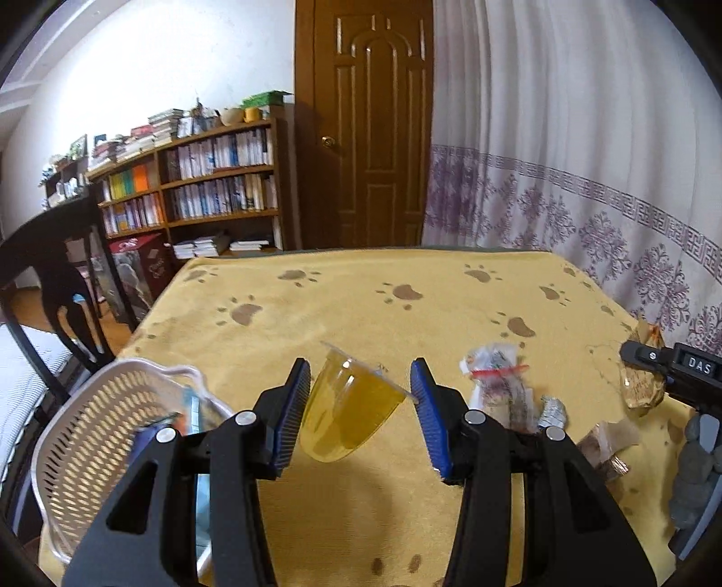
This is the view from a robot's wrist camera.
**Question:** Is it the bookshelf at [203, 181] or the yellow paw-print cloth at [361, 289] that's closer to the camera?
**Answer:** It looks like the yellow paw-print cloth is nearer.

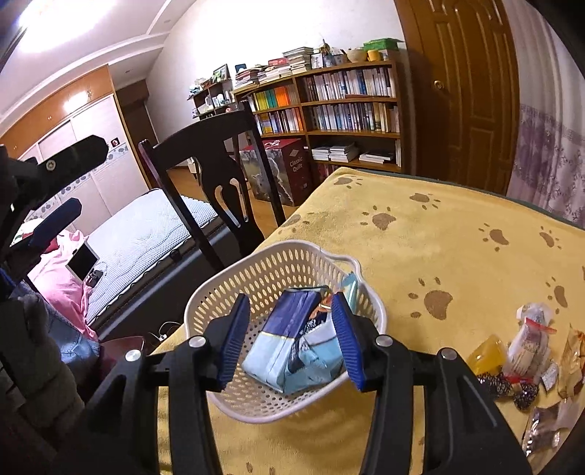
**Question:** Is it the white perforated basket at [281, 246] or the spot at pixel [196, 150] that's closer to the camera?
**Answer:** It looks like the white perforated basket at [281, 246] is nearer.

